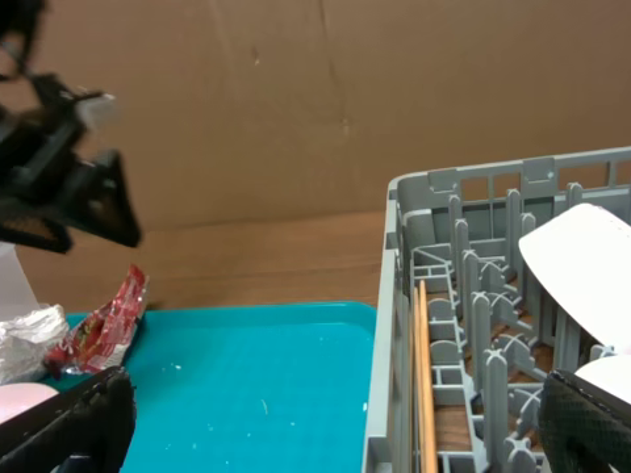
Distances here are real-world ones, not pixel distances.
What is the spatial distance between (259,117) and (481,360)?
18.12 inches

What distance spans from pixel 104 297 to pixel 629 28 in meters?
0.709

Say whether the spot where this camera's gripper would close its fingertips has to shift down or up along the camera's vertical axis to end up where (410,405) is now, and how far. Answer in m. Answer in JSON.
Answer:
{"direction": "down", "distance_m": 0.067}

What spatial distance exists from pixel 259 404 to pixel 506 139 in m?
0.443

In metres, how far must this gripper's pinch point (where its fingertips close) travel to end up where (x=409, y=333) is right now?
0.221

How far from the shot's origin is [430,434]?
0.249 metres

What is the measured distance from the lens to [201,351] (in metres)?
0.413

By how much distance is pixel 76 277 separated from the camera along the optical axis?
2.088 ft

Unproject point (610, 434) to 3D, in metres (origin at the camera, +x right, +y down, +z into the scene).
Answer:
(0.050, 0.033, 0.069)

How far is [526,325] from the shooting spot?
33.4cm

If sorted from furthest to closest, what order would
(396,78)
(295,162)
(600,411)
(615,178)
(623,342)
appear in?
(295,162), (396,78), (615,178), (623,342), (600,411)

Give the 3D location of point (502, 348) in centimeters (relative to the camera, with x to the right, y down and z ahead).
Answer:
(13.4, 8.1, 29.9)

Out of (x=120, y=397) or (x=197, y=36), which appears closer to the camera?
(x=120, y=397)

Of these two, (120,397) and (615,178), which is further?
(615,178)

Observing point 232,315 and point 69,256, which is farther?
point 69,256

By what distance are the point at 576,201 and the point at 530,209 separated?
42 mm

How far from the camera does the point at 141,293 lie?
1.577ft

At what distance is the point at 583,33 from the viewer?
0.473m

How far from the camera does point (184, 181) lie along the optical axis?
0.690 metres

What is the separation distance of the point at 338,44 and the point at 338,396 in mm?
425

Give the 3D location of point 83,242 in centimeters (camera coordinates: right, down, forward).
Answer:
(-40.8, 1.0, 76.8)

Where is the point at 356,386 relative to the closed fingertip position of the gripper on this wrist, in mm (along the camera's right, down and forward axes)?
(28, 83, 236)

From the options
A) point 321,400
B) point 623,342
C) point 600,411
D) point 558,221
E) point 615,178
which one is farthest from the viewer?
point 615,178

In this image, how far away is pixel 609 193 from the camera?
1.318ft

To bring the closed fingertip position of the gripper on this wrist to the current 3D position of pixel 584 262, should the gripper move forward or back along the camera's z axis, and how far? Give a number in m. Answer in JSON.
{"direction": "forward", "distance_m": 0.147}

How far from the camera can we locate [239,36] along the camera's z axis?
56.3 centimetres

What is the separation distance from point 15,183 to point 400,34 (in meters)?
0.436
